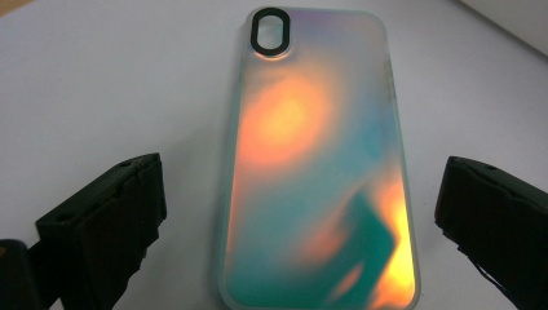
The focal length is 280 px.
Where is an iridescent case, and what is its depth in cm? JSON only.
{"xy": [318, 248], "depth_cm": 11.4}
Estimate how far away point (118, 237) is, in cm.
6.1
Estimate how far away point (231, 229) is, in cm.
11.5
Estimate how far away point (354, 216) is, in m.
0.12
